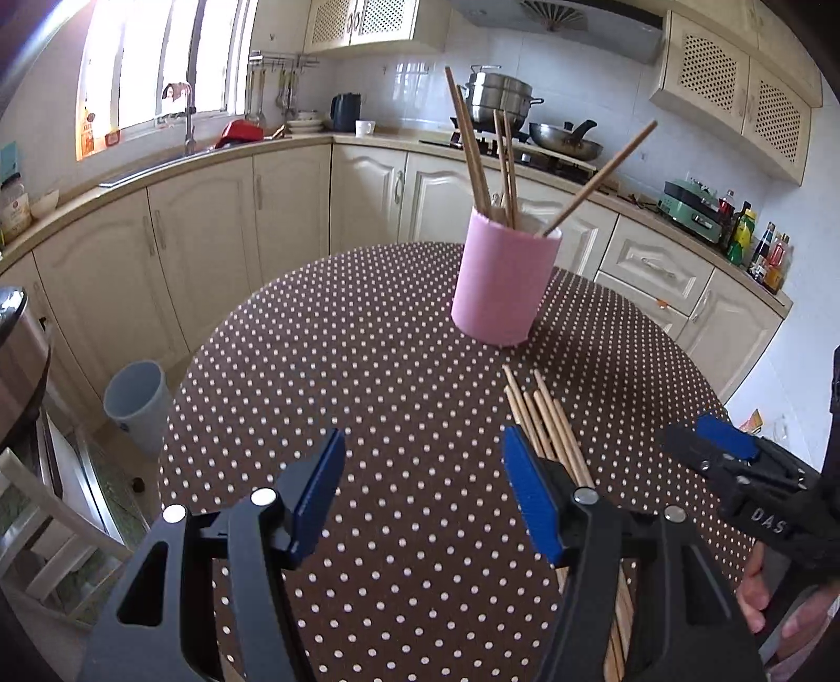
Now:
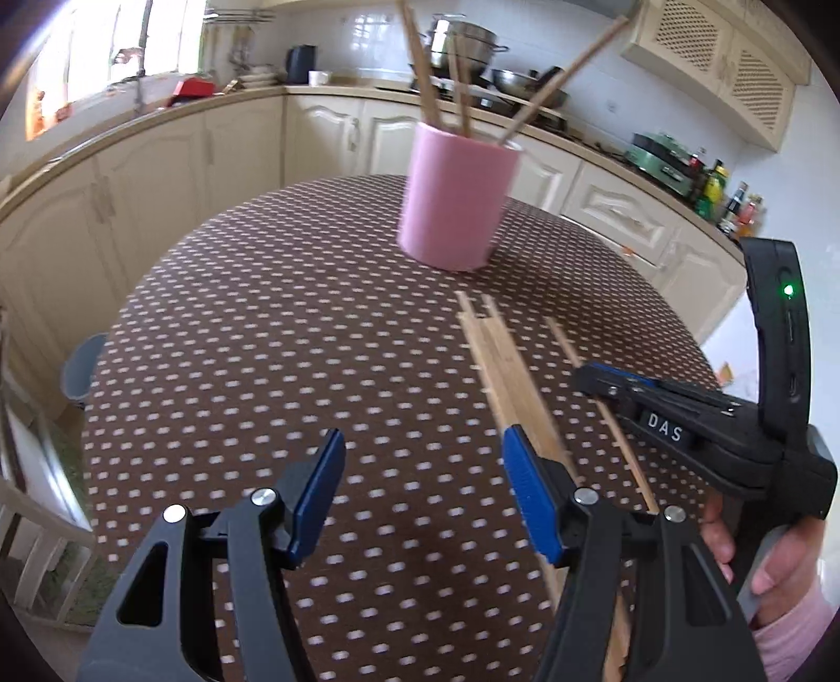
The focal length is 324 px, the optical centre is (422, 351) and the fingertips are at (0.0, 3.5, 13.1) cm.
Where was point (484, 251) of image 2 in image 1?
[528, 328]
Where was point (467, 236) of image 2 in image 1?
[513, 316]
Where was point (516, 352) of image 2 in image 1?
[554, 422]
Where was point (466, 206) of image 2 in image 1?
[515, 290]
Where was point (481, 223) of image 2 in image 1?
[526, 305]
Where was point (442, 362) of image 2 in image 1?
[491, 431]
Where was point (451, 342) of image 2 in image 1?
[499, 413]
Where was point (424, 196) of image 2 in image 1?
[475, 280]
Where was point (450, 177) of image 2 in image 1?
[502, 264]
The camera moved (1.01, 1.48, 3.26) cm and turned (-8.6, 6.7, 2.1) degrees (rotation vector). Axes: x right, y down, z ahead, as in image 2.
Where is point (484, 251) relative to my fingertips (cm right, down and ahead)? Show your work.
Same point in image 1: (528, 328)
Lens distortion: too large to triangulate
Depth by eye ≈ 25.5 cm
Right of the camera ≈ 5.1 cm
Down from the camera ≈ -8.3 cm
Offset = (right, down, depth) - fingertips = (5.1, -8.3, 25.5) - (0.0, 3.5, 13.1) = (5.1, -11.8, 12.4) cm
Is that point where the fingertips would close? no
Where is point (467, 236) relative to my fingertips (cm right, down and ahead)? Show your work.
Same point in image 1: (513, 316)
Lens distortion: too large to triangulate
Depth by eye ≈ 24.2 cm
Right of the camera ≈ 3.5 cm
Down from the camera ≈ -9.0 cm
Offset = (right, down, depth) - fingertips = (3.5, -9.0, 24.2) - (0.0, 3.5, 13.1) = (3.5, -12.5, 11.1) cm
Is that point where the fingertips would close? no
